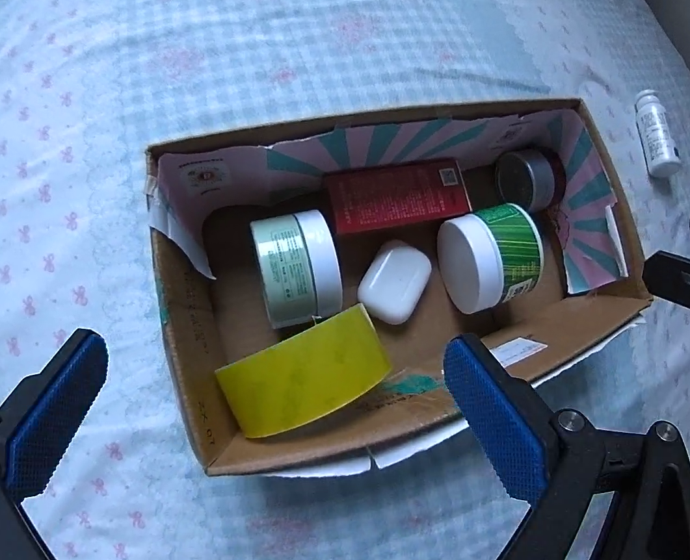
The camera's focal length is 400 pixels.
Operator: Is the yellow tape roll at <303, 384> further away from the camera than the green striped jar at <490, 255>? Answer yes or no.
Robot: No.
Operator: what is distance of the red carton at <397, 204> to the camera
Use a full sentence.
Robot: The distance from the camera to the red carton at <397, 204> is 26.2 cm.
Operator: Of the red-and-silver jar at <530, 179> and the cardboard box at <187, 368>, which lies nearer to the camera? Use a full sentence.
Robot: Of the red-and-silver jar at <530, 179> and the cardboard box at <187, 368>, the shallower in depth is the cardboard box.
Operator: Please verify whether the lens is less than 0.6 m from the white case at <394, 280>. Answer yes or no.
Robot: Yes.
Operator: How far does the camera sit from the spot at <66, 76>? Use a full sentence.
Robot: In this image, the depth of the spot at <66, 76> is roughly 26.0 cm.
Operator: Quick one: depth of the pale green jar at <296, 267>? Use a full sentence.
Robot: Along the camera's viewing axis, the pale green jar at <296, 267> is 21.3 cm out.
